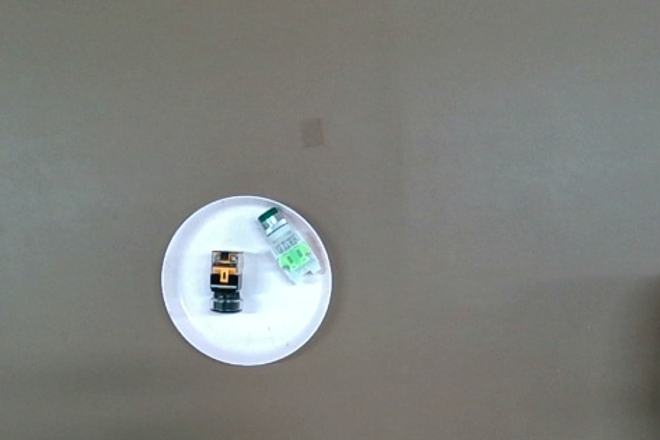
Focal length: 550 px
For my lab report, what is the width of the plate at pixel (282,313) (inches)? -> I'd say 7.3 in.
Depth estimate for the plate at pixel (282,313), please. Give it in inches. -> Looks like 24.0 in.
